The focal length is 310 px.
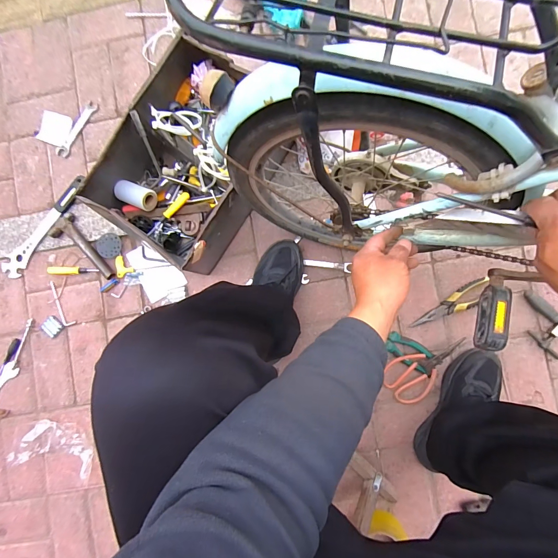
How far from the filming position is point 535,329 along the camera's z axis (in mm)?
693

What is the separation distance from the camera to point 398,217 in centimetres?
42.2

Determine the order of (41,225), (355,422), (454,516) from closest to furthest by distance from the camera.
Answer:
(355,422) < (454,516) < (41,225)

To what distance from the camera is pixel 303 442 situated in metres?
0.259

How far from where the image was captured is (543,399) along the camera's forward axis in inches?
27.04

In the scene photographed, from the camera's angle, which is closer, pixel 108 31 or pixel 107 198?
pixel 107 198

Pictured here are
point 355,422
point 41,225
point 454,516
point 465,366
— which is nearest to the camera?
point 355,422

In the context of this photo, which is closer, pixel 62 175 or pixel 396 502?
pixel 396 502

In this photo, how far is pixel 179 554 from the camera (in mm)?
184

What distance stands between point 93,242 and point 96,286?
109mm

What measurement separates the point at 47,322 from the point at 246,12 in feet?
2.690

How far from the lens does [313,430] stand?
0.267m

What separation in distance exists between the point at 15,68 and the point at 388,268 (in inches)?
39.49

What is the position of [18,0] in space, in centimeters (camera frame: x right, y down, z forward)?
(-64.7, -69.1, 77.2)

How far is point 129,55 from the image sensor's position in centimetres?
76.5

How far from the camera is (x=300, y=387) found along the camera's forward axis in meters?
0.293

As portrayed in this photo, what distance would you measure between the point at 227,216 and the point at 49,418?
26.46 inches

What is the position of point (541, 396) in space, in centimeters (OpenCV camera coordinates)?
(57.7, 25.9, 68.6)

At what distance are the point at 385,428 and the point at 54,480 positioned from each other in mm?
801

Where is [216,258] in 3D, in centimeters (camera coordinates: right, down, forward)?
(-14.7, -4.8, 72.5)

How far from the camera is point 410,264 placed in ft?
1.455

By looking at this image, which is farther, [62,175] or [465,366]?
[62,175]

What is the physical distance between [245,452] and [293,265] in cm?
47.1
